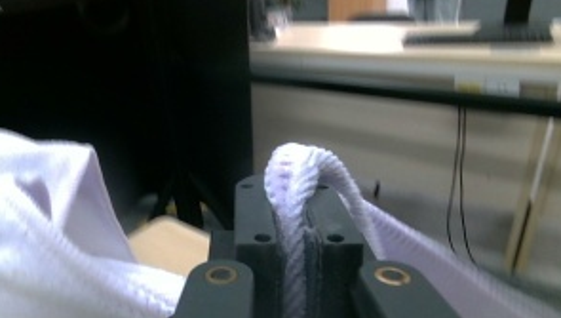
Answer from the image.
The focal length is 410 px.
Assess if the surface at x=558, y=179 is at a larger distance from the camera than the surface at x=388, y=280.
yes
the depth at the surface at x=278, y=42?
Estimated at 1.65 m.
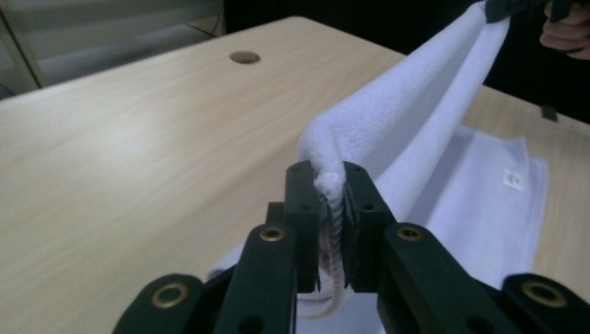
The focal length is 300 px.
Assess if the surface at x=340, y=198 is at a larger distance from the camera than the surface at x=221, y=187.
no
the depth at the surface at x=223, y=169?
Estimated at 0.30 m.
